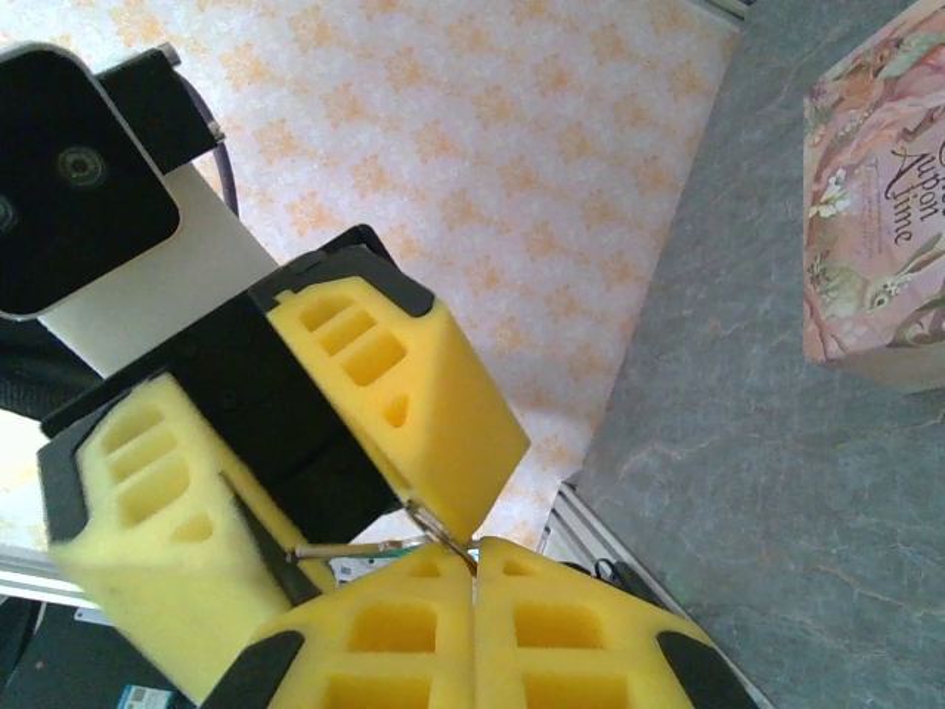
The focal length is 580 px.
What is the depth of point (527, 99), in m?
0.779
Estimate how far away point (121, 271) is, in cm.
12.9
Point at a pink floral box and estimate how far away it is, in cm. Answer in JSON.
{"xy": [879, 222], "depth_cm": 36.4}
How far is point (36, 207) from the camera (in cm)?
11.1
